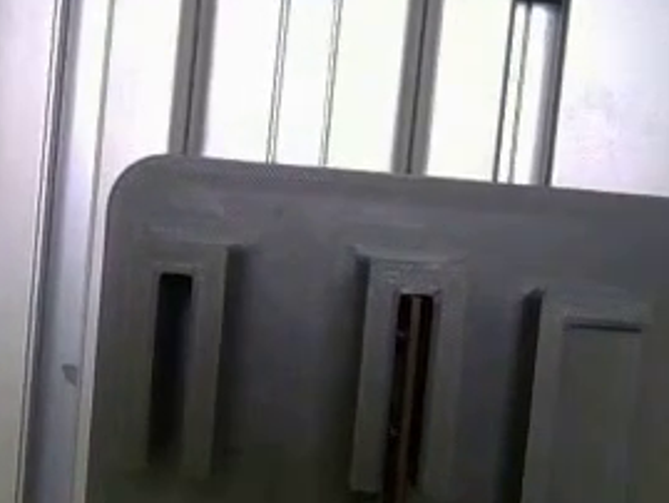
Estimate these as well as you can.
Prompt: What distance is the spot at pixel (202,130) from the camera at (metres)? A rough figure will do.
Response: I'd say 0.17 metres.

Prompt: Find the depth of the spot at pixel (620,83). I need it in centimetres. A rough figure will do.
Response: Maybe 17 centimetres.

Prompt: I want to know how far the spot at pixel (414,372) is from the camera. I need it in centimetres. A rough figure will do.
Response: Estimated at 15 centimetres.

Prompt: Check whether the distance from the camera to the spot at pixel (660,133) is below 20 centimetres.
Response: Yes

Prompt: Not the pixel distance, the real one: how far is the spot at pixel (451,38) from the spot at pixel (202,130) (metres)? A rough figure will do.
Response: That's roughly 0.05 metres.

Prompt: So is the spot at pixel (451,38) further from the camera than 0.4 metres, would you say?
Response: No

